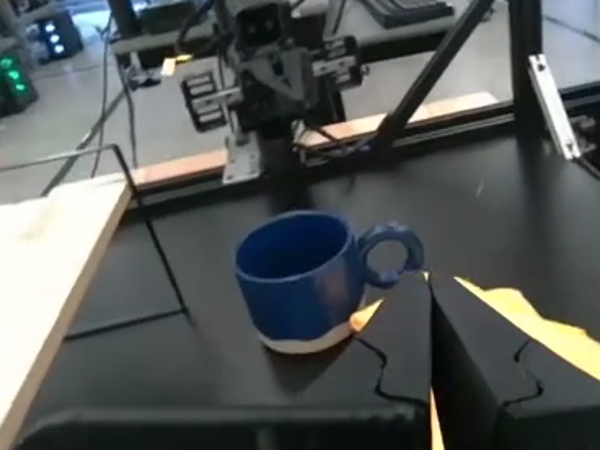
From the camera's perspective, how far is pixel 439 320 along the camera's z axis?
83mm

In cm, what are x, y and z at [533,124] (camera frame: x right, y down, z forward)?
(32.7, -14.0, 69.5)

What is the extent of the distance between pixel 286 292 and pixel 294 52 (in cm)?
24.2

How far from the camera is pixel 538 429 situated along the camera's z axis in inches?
1.89

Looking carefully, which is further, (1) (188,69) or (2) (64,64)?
(2) (64,64)

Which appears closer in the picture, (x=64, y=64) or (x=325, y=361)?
(x=325, y=361)

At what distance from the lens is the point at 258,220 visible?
665mm

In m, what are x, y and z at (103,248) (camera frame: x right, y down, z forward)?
(-0.146, 0.017, 0.424)

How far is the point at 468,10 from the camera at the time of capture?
2.115ft

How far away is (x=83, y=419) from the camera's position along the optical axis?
0.039 m

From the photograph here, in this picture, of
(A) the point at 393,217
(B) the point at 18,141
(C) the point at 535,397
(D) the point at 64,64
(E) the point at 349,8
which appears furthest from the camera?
(D) the point at 64,64

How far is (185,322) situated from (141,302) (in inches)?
2.79

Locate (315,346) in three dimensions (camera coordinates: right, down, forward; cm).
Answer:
(1.4, 10.1, 44.7)

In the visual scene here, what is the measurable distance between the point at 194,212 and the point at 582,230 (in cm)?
47.9

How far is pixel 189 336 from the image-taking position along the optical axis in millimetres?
519

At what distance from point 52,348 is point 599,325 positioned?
15.24 inches

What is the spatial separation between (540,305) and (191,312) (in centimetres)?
33.3

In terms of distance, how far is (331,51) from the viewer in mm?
550

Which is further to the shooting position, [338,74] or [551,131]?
[551,131]

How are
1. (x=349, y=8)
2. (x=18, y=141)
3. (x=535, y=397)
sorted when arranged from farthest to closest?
(x=18, y=141)
(x=349, y=8)
(x=535, y=397)

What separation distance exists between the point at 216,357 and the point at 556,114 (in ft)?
1.657

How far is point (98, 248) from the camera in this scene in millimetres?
415

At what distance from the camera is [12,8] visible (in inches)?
203.97
